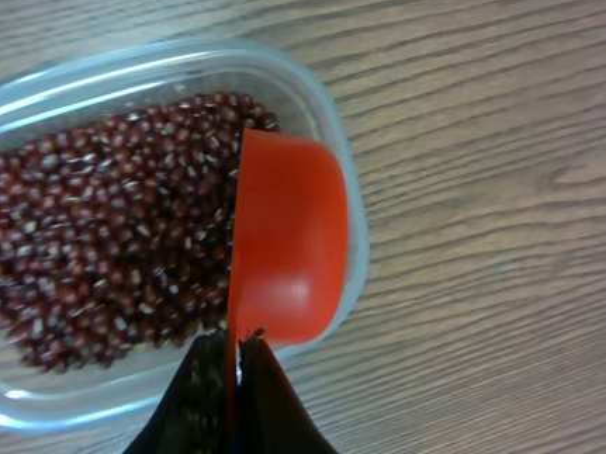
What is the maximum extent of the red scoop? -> ~0.058 m
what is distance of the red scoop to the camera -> ~0.114 m
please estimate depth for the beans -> ~0.178 m
